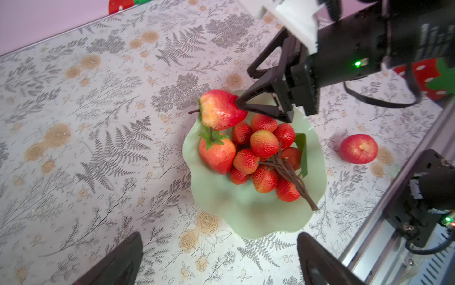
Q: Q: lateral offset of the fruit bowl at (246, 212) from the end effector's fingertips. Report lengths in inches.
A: 1.5 right
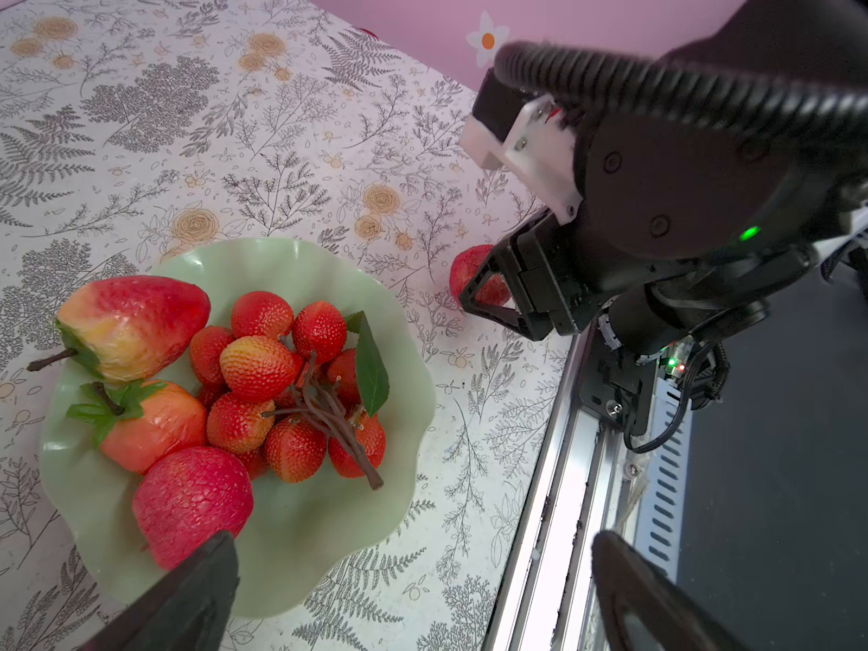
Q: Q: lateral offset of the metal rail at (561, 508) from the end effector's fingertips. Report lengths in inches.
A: 4.6 right
